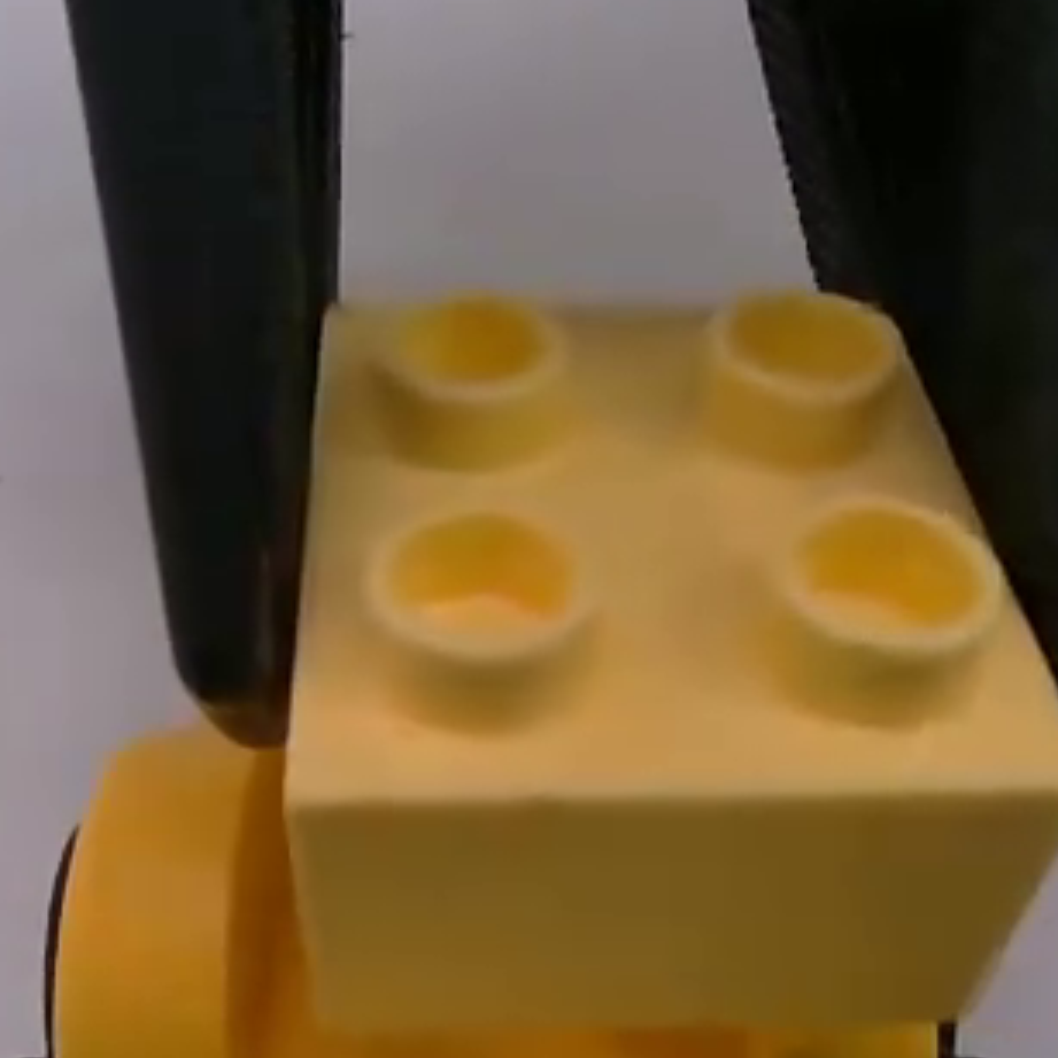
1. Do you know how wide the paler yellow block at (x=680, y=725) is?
3.3 cm
